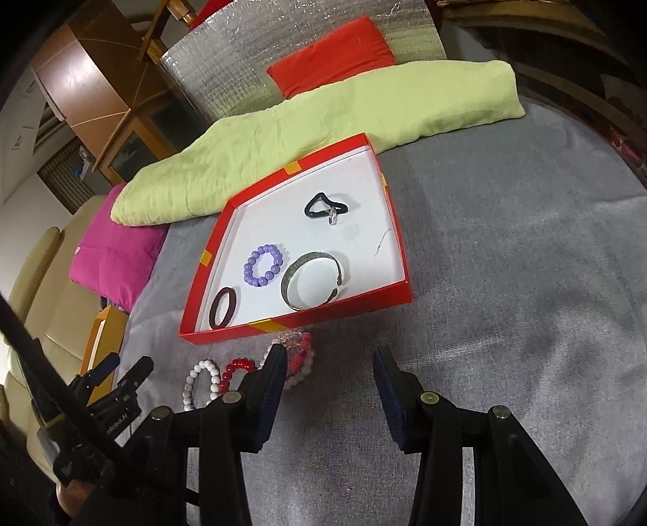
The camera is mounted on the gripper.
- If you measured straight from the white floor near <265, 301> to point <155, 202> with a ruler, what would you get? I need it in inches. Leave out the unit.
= 15.4
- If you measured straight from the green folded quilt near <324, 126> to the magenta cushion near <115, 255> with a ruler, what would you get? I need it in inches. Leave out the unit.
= 22.5
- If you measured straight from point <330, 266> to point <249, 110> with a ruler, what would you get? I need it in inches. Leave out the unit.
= 36.9
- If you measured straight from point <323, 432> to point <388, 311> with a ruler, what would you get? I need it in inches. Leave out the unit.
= 4.2
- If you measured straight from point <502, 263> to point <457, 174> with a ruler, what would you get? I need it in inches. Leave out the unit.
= 5.2
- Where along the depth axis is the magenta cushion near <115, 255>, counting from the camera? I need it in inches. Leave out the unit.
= 17.9
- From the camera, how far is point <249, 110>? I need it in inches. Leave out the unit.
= 31.0
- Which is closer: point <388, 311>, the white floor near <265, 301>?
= point <388, 311>
